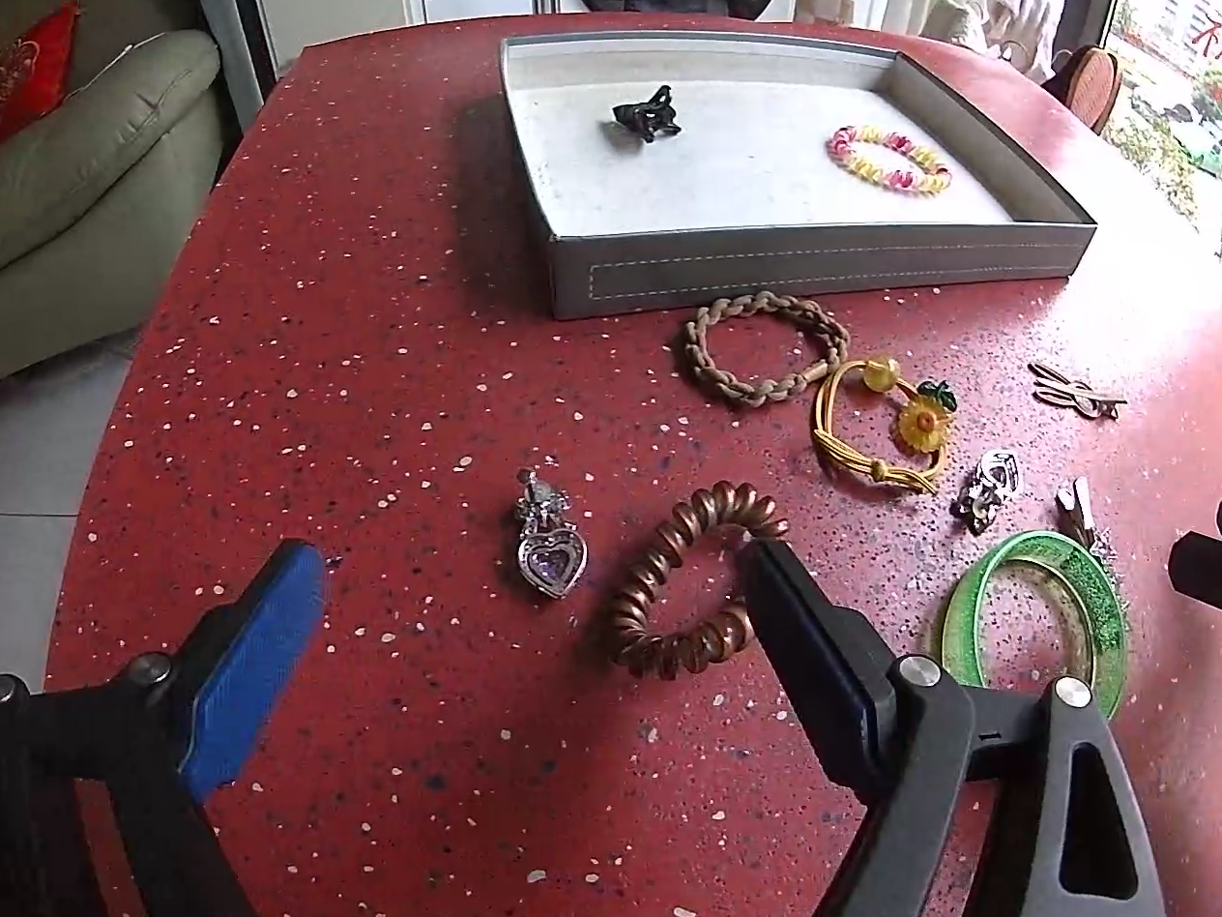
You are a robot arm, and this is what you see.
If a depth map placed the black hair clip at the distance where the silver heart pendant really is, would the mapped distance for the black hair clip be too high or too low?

Too low

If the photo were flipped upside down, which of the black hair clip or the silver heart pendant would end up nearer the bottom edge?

The black hair clip

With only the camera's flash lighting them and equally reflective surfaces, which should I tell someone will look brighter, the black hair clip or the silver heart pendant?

The silver heart pendant

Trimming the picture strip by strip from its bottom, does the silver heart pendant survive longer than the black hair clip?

No

